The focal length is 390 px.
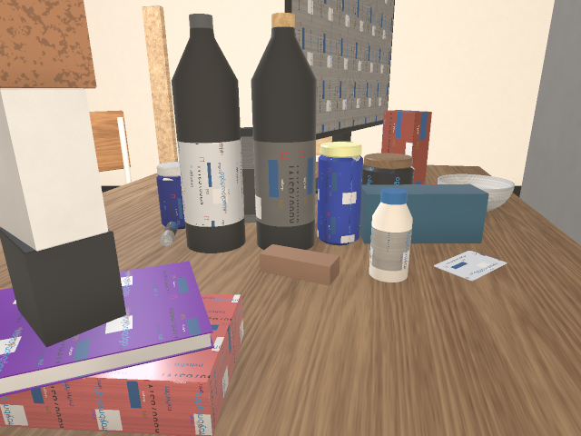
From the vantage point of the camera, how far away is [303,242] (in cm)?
55.6

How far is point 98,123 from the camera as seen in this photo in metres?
1.810

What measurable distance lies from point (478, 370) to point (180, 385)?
23.6 cm

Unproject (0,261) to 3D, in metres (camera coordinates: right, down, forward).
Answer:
(-0.397, 0.059, 0.535)

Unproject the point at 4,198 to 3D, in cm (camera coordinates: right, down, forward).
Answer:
(-18.9, -1.3, 25.8)

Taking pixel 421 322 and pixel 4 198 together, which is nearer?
pixel 4 198

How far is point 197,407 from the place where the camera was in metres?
0.251

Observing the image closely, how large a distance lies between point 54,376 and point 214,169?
323 mm

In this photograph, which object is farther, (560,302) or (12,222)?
(560,302)

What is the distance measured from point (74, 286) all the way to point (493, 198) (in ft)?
2.160

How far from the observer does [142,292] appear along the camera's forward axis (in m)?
0.328

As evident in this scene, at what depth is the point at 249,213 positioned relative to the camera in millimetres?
678

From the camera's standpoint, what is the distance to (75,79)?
24.6cm

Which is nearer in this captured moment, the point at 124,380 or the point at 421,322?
the point at 124,380

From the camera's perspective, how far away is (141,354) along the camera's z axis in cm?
26.2

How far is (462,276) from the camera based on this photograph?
478 mm

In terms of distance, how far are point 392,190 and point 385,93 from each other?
28.16 inches
